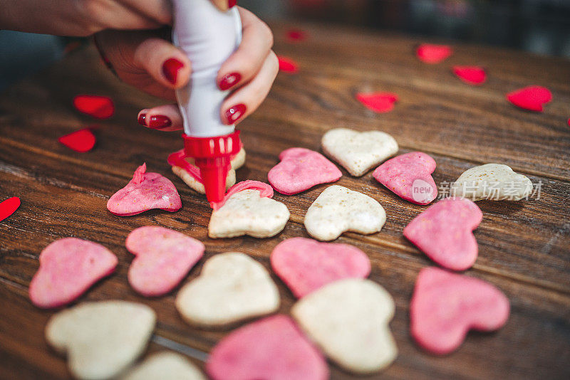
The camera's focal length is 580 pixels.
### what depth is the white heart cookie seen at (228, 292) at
The white heart cookie seen at (228, 292) sits 24.6 centimeters from the camera.

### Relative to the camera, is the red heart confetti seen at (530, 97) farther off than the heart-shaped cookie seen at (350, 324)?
yes

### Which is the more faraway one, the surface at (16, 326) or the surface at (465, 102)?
As for the surface at (16, 326) and the surface at (465, 102), the farther away is the surface at (465, 102).

